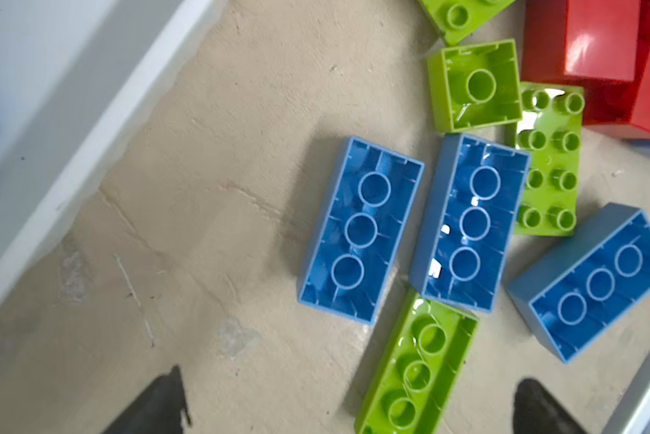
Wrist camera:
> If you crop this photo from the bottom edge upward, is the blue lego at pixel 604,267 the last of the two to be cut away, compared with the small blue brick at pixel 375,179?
no
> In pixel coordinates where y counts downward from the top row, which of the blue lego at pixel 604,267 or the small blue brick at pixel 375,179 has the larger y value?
the blue lego
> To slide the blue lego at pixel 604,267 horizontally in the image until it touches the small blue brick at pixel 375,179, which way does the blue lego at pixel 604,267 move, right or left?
left
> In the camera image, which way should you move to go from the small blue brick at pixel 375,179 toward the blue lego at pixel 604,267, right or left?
right
